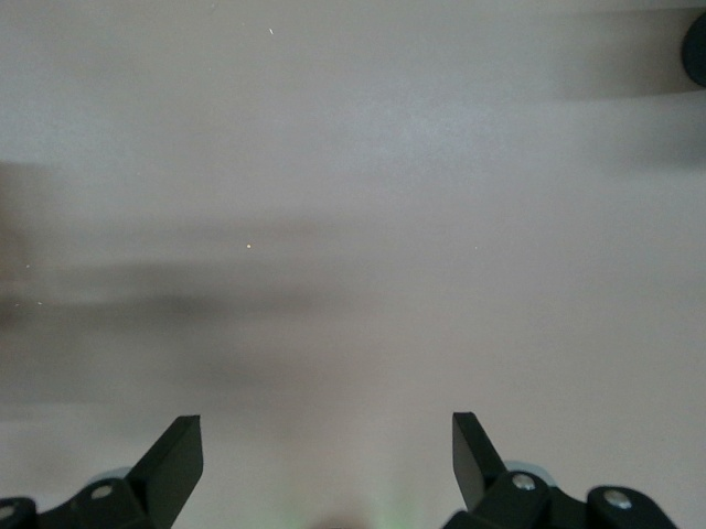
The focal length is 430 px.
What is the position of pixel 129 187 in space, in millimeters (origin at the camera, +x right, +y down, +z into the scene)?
(-304, -105, 570)

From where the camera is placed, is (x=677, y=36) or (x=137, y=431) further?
(x=137, y=431)

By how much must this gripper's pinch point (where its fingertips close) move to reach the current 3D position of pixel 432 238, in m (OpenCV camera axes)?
(0.116, -0.098, 0.421)

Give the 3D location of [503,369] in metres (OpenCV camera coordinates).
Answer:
(0.218, 0.153, 0.628)

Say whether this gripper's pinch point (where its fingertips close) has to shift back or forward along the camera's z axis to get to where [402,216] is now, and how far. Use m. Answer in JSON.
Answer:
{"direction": "forward", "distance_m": 0.414}

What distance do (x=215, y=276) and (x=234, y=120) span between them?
0.211m

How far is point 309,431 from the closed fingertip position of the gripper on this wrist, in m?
0.530

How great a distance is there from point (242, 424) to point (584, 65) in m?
0.688

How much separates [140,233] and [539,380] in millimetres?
612

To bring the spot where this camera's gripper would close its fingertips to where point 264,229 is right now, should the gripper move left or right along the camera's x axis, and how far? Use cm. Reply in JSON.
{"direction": "left", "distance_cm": 11.4}

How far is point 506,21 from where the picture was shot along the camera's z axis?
1.713ft

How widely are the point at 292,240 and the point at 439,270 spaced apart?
0.207 m

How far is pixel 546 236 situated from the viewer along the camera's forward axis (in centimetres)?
58.3

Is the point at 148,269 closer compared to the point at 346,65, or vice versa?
the point at 346,65

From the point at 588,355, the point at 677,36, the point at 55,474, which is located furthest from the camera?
the point at 55,474

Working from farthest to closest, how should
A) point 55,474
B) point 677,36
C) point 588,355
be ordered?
point 55,474 → point 588,355 → point 677,36

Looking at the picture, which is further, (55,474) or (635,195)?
(55,474)

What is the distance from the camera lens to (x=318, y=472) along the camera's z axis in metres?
0.669

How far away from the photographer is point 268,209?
576mm

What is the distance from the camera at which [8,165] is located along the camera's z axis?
56.3 cm

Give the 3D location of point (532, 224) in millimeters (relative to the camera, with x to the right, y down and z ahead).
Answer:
(240, -57, 580)

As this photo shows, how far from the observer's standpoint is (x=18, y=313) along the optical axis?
0.611m

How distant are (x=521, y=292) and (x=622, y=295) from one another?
0.146 m

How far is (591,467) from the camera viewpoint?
66.6 centimetres

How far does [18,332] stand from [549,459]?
2.704 feet

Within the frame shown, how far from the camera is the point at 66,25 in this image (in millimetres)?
525

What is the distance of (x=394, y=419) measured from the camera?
64.8cm
